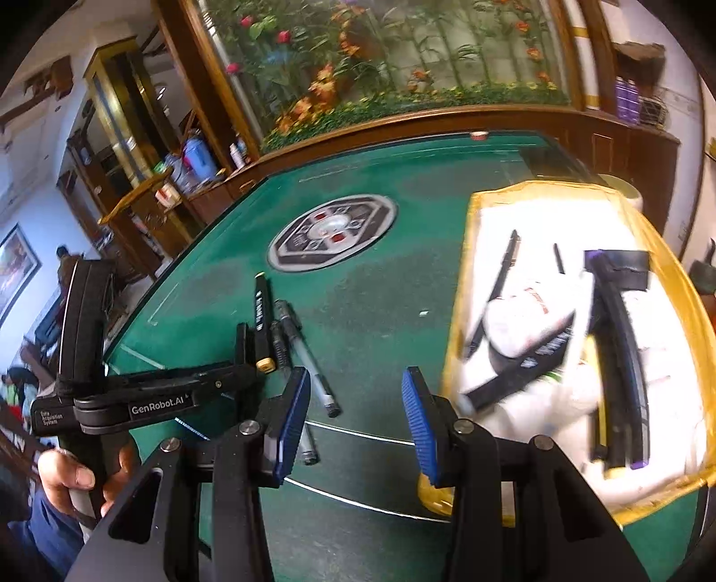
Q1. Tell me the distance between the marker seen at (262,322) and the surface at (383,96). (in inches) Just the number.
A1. 53

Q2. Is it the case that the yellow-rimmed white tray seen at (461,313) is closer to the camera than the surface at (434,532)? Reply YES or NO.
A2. NO

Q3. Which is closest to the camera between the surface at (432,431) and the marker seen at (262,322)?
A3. surface at (432,431)

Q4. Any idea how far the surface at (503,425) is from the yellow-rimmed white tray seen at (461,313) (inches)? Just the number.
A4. 3

